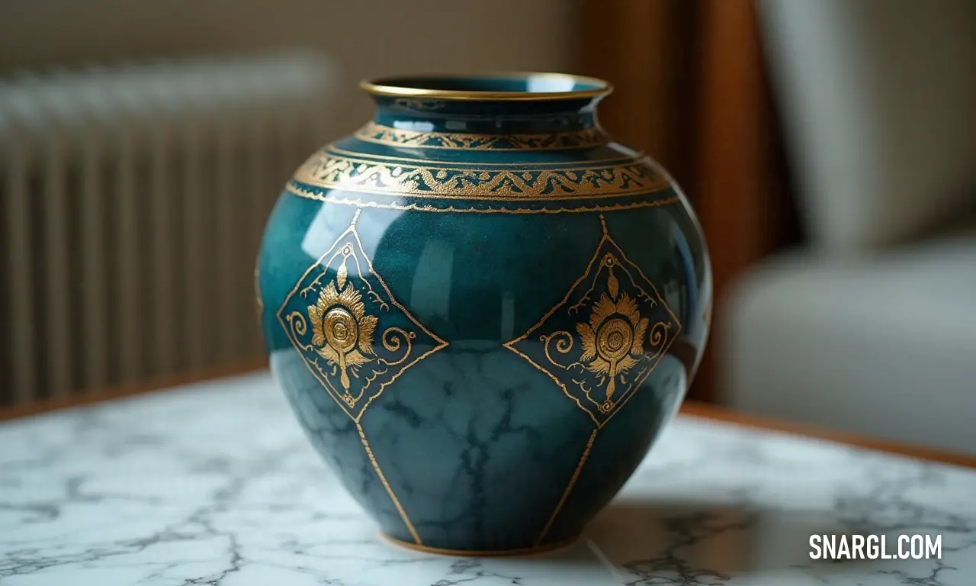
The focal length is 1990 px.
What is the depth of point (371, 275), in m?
0.949
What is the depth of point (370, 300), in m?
0.951
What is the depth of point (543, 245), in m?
0.945
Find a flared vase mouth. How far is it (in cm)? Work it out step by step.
Location: (488, 86)
Edge pixels: (359, 86), (611, 86)
Apparent size = 611 − 359 = 252 px
Actual size ≈ 13.7 cm
Distance = focal length × actual size ÷ apparent size = 1990 × 13.7 ÷ 252 = 108.2 cm
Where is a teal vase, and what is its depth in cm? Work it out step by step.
Location: (483, 307)
Edge pixels: (479, 77), (487, 554)
Apparent size = √((487 − 479)² + (554 − 77)²) = 477 px
Actual size ≈ 23.3 cm
Distance = focal length × actual size ÷ apparent size = 1990 × 23.3 ÷ 477 = 97.2 cm
